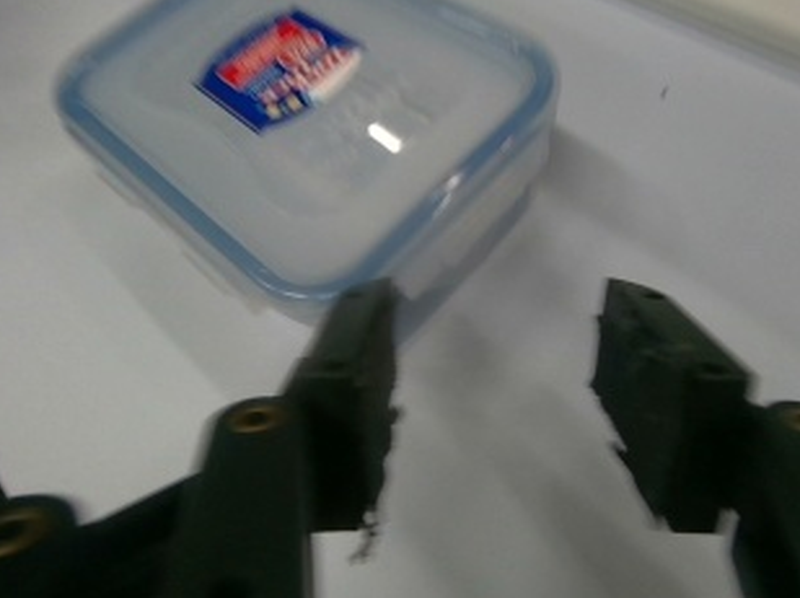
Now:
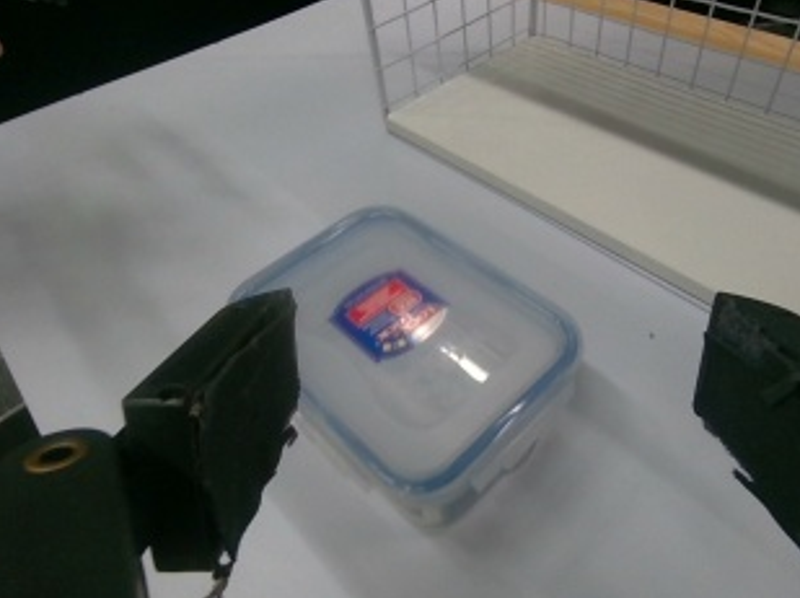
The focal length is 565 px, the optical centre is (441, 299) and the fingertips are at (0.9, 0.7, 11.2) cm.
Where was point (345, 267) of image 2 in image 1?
[221, 14]
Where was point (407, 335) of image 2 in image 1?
[303, 92]
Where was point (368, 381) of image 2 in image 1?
[249, 161]
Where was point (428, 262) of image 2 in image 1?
out of view
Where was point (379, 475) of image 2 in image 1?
[260, 282]
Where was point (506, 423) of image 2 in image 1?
[441, 200]
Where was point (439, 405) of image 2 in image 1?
[346, 183]
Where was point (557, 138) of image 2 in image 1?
out of view
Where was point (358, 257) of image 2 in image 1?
out of view
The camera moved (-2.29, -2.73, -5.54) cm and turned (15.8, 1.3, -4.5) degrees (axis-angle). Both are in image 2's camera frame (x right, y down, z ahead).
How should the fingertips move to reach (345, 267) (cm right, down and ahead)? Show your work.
Same point in image 1: (221, 14)
Lens distortion: small
With the camera's turn undone = (221, 14) rotated by (-15.8, -1.3, 4.5) degrees = (243, 173)
Parallax in x = 243 - 345 = -102 px
Pixels from centre = 243 - 441 = -198 px
Depth = (focal length × move right - pixels from centre × move ahead) / parallax = (565 × (-2.29) - (-198) × (-5.54)) / (-102) = (-1293.85 - 1096.92) / (-102) = -2390.77 / (-102) = 23.4 cm
Right of the camera = (x - centre x) × depth / focal length = (345 - 441) × 23.4 / 565 = -4.0 cm
Down from the camera = (y - centre y) × depth / focal length = (267 - 299) × 23.4 / 565 = -1.3 cm
Offset = (right, down, depth) - fingertips = (-4.0, -1.3, 23.4) - (0.9, 0.7, 11.2) = (-4.9, -2.0, 12.2) cm
Between the fingers? no
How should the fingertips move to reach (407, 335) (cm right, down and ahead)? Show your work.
Same point in image 1: (303, 92)
Lens distortion: small
With the camera's turn undone = (303, 92) rotated by (-15.8, -1.3, 4.5) degrees = (308, 246)
Parallax in x = 308 - 407 = -99 px
Pixels from centre = 308 - 441 = -133 px
Depth = (focal length × move right - pixels from centre × move ahead) / parallax = (565 × (-2.29) - (-133) × (-5.54)) / (-99) = (-1293.85 - 736.82) / (-99) = -2030.67 / (-99) = 20.5 cm
Right of the camera = (x - centre x) × depth / focal length = (407 - 441) × 20.5 / 565 = -1.2 cm
Down from the camera = (y - centre y) × depth / focal length = (335 - 299) × 20.5 / 565 = 1.3 cm
Offset = (right, down, depth) - fingertips = (-1.2, 1.3, 20.5) - (0.9, 0.7, 11.2) = (-2.1, 0.6, 9.3) cm
Between the fingers? no
